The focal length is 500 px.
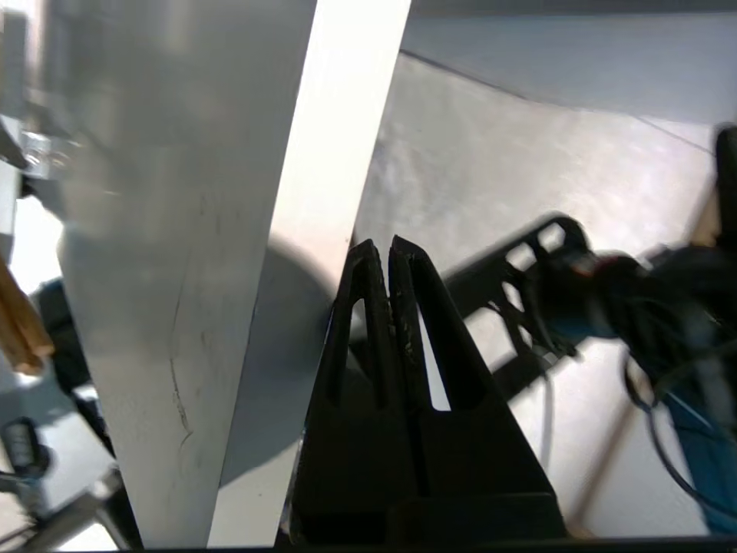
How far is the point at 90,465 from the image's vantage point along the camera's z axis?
626 mm

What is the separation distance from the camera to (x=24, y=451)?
1.385ft

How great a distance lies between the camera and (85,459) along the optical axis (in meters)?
0.619

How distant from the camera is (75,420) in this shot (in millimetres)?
596

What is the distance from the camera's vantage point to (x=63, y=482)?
61.7 centimetres
